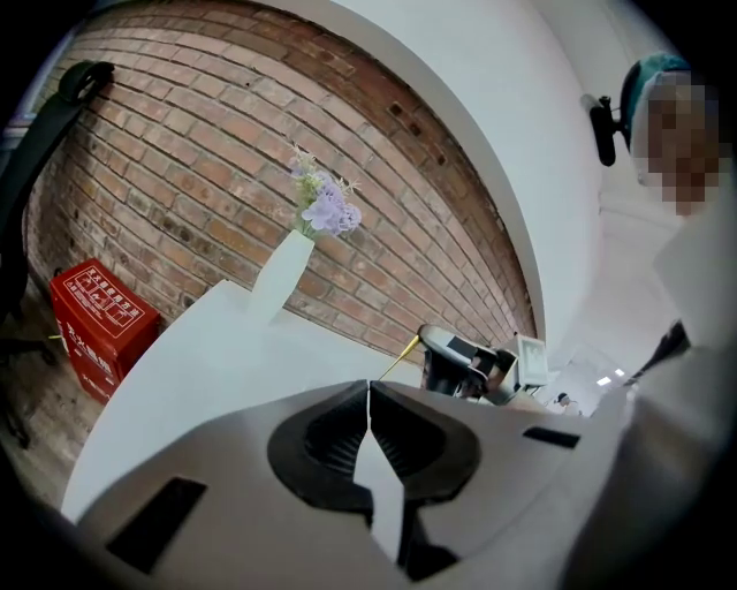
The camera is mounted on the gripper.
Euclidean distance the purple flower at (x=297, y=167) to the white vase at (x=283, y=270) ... 7 inches
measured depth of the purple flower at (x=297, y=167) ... 9 inches
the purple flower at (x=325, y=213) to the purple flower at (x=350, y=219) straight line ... 2 inches
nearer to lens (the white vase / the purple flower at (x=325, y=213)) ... The purple flower
